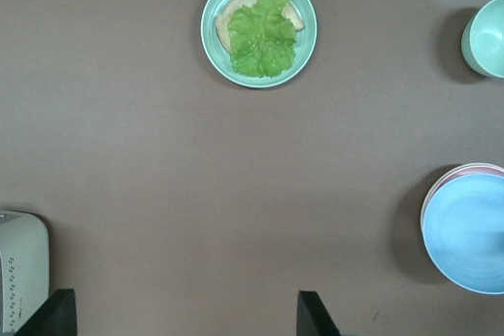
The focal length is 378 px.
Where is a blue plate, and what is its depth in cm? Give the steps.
Position in the image: (480, 235)
Opposite edges: (468, 164), (468, 289)
Span in pixels = 289 - 164 = 125 px
Actual span: about 21.6 cm
Distance = focal length * actual span / span in pixels = 378 * 21.6 / 125 = 65.3 cm
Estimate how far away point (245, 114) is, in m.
0.671
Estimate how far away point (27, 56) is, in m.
0.660
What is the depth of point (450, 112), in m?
0.679
